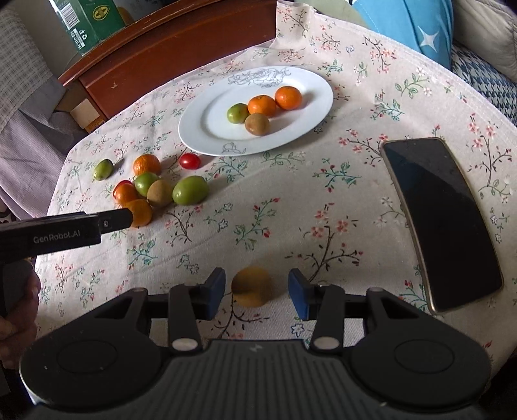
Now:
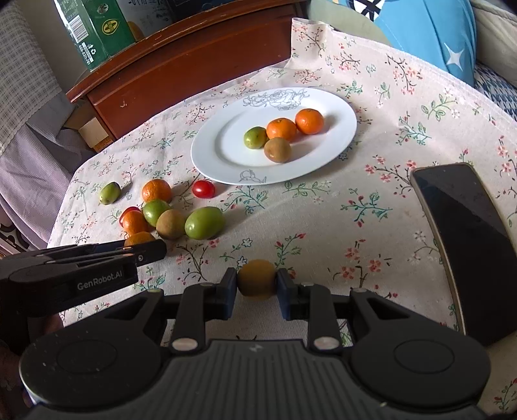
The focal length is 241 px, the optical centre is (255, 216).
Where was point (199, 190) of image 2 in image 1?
[185, 162]
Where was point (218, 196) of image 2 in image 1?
[203, 167]
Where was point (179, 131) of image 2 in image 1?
[167, 109]
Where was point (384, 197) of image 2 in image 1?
[355, 166]
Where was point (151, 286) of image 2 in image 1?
[142, 251]
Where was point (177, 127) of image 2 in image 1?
[166, 105]
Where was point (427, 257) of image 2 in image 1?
[393, 220]
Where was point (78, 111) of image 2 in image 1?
[69, 94]
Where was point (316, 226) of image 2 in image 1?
[289, 191]
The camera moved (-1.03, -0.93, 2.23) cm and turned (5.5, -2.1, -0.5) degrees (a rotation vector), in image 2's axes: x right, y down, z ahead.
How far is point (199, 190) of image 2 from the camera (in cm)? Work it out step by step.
In image 1: (185, 162)
Lens distortion: small
Corrected for the turn = (185, 162) rotated by (-5.5, 2.1, 0.5) degrees = (196, 186)
Shift in y = 186 - 190 = -4 px, too small to triangulate
Depth ≈ 24.1 cm
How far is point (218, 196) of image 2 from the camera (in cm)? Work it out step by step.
In image 1: (203, 167)
Lens distortion: small
Corrected for the turn = (203, 167) rotated by (-5.5, 2.1, 0.5) degrees = (213, 191)
Shift in x = 213 - 218 = -5 px, too small to triangulate
Depth ≈ 24.2 cm
